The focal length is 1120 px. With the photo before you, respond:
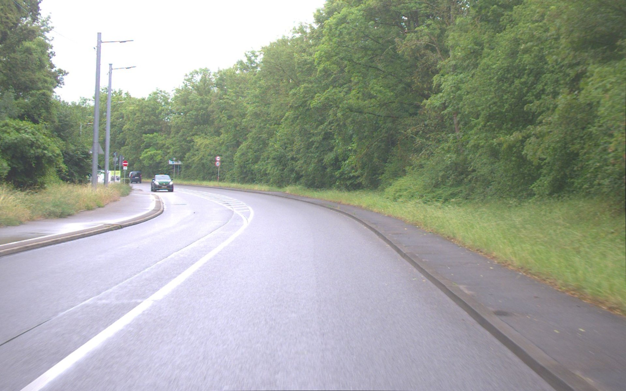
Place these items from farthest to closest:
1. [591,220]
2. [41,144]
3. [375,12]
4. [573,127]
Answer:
[375,12] > [41,144] > [573,127] > [591,220]

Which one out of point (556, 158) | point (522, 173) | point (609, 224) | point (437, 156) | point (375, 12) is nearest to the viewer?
point (609, 224)

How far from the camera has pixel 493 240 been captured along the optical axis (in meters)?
20.6

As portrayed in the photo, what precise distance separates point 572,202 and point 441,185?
15872mm

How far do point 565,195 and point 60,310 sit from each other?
71.7ft

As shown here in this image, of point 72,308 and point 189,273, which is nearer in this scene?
point 72,308

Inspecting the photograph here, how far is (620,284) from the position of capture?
12169 mm

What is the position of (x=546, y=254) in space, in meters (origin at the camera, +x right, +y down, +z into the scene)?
(3.25, 0.87, 15.42)

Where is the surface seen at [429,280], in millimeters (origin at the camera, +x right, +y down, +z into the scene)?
(1736, 1293, 16367)

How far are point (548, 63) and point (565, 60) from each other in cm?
629

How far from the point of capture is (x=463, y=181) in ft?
147

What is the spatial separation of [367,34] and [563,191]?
89.8ft

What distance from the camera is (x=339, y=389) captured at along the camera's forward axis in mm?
8127

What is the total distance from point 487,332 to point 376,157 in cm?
5988

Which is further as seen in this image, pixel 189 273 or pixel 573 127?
pixel 573 127

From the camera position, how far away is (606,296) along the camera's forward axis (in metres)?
12.4

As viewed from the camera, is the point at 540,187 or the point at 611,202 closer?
the point at 611,202

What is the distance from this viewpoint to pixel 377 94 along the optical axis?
68.5 meters

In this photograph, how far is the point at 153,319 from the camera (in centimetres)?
1187

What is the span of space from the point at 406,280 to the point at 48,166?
101 ft

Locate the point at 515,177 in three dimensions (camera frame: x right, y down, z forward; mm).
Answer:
(6678, -464, 36411)

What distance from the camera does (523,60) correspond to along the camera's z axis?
112 ft

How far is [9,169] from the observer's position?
4202 cm
